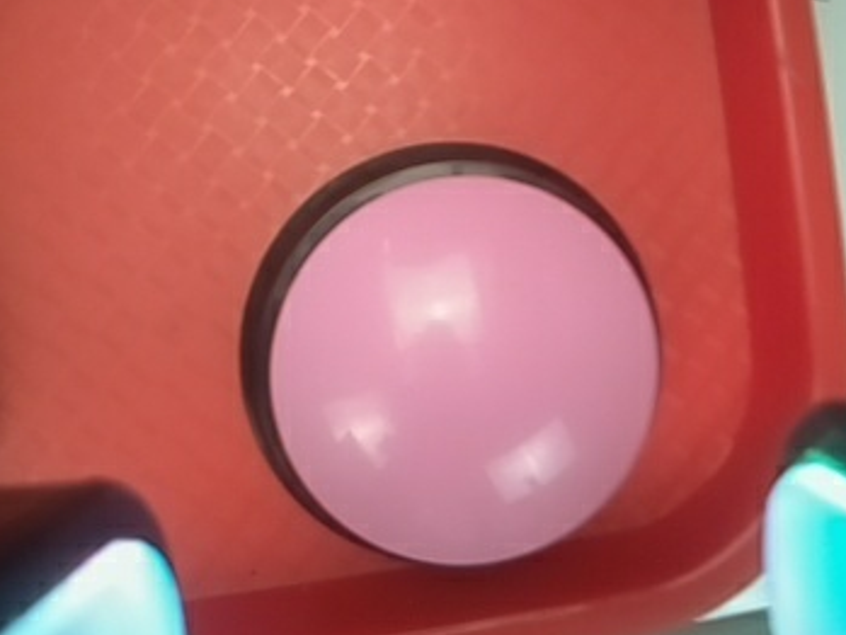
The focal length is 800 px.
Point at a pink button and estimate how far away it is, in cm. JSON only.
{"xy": [461, 364], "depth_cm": 14.2}
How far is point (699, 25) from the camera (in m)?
0.187
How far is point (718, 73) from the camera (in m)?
0.187
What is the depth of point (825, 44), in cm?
19.8
